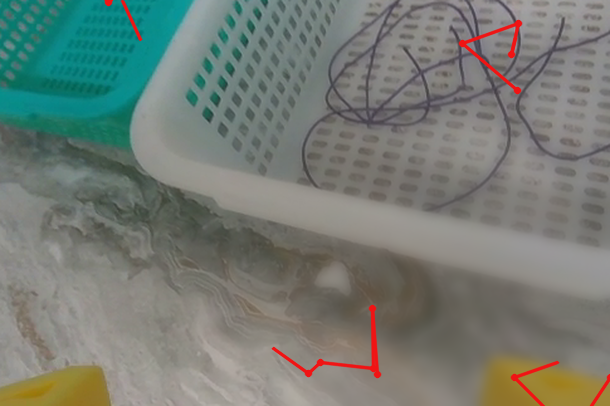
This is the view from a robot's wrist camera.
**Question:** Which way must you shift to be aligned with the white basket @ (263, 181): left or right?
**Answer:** left

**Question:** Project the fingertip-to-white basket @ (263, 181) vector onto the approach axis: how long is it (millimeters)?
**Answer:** 111 mm

